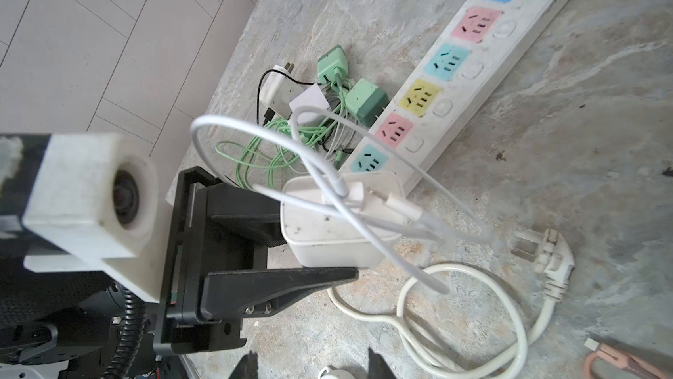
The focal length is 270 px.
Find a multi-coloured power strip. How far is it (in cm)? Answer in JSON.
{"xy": [513, 3], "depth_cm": 25.9}
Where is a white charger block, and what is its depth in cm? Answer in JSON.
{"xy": [313, 97], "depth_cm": 38.4}
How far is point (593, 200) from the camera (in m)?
0.215
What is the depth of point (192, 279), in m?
0.137
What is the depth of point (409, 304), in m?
0.274
